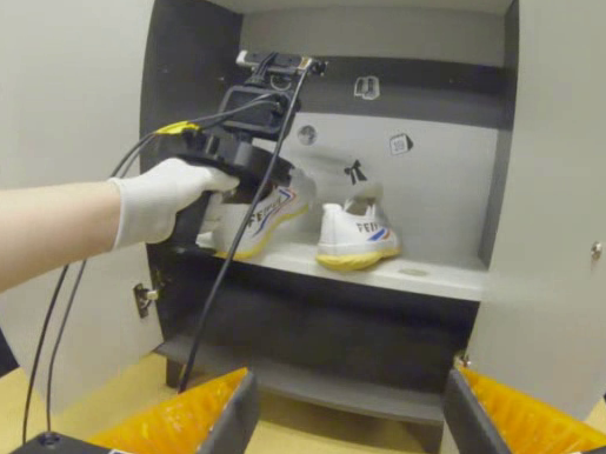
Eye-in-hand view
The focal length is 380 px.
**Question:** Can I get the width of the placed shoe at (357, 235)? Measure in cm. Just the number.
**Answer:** 9.2

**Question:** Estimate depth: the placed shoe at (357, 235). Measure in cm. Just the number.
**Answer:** 41.6

